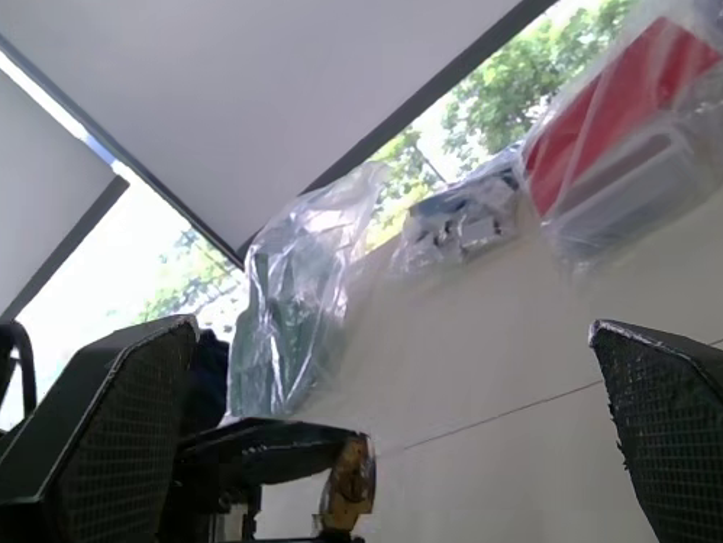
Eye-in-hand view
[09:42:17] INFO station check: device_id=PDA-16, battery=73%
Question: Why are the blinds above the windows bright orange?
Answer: They aren't orange; they're pale grey.

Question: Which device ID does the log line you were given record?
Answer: The device ID is PDA-16.

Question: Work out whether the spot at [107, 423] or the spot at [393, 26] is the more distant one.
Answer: spot at [393, 26]

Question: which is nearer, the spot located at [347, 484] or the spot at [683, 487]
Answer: spot at [683, 487]

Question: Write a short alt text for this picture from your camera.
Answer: A tilted view past dark gripper fingers of clear plastic bags on a pale surface beside windows with blinds.

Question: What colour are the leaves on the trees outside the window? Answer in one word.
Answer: Green

